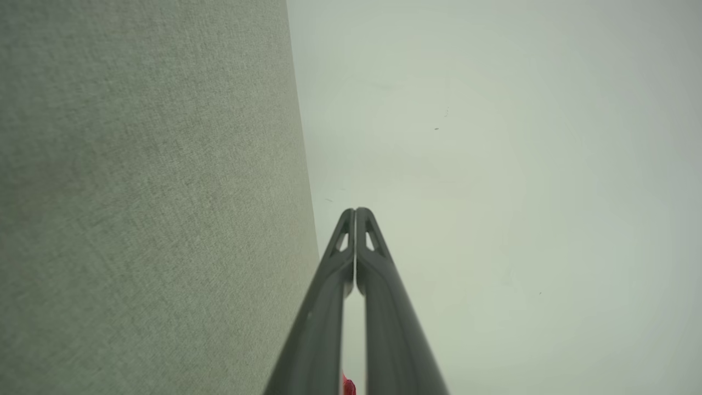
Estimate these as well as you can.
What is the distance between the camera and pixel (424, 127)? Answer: 47.9 cm
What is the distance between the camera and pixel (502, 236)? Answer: 53.8 cm
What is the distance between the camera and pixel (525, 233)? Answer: 52.7 cm
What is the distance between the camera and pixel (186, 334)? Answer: 17.8 cm
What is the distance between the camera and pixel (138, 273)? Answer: 14.4 cm
